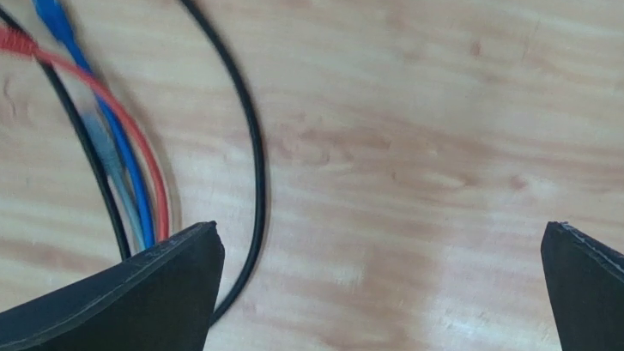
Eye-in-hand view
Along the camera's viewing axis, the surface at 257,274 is 35 cm out.
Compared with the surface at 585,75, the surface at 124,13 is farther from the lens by 5 cm.
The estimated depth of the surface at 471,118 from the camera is 32 cm.
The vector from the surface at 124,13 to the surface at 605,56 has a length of 29 cm.
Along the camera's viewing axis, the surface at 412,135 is 33 cm out.
